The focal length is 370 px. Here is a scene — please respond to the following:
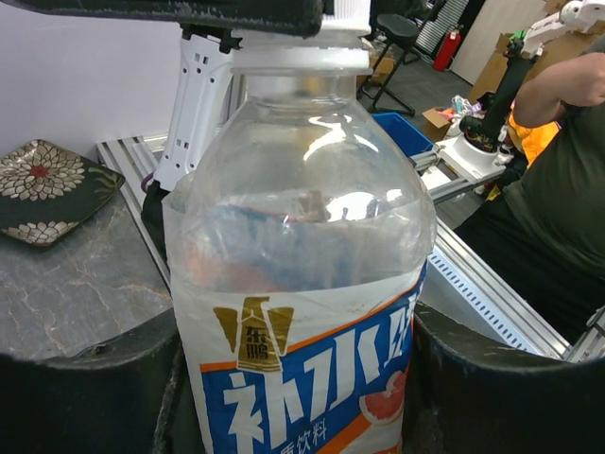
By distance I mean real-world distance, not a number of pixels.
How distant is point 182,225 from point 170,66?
74.6cm

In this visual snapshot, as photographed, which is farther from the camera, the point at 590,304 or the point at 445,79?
the point at 445,79

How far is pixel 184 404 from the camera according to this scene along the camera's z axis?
80 mm

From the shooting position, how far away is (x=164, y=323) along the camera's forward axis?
0.296 ft

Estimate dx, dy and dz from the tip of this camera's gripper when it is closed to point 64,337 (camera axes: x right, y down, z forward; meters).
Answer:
(-0.318, 0.124, 0.331)

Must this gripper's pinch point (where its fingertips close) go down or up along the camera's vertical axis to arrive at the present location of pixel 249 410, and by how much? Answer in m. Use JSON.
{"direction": "down", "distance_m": 0.020}

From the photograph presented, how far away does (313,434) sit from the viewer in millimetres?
81

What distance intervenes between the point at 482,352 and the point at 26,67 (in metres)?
0.74

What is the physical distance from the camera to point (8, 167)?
61.6 cm

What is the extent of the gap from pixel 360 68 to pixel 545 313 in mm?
1067

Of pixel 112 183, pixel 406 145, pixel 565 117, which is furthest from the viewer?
pixel 406 145

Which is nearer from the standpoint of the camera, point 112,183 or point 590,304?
point 112,183

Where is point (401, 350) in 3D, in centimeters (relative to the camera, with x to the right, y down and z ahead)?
(2.1, 2.8, 8.5)

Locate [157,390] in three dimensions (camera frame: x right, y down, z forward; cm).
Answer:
(-2.7, 2.9, 6.5)

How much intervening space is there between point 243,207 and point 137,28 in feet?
2.31

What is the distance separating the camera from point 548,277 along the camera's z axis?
910 mm

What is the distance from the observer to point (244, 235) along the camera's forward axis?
74 mm

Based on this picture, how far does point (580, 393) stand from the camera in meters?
0.04

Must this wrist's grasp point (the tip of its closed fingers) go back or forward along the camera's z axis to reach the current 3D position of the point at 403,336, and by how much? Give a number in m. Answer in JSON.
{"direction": "back", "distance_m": 0.065}

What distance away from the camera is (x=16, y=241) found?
1.808ft

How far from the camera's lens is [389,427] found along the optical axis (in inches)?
3.46

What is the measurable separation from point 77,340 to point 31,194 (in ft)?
0.91

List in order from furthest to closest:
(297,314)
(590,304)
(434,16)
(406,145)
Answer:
1. (434,16)
2. (406,145)
3. (590,304)
4. (297,314)

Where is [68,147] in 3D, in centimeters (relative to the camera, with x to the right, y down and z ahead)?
(-46.1, -15.6, 70.4)

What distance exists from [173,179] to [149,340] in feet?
1.42

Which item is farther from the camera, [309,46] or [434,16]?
[434,16]

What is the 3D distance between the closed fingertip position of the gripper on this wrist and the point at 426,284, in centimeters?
65.8
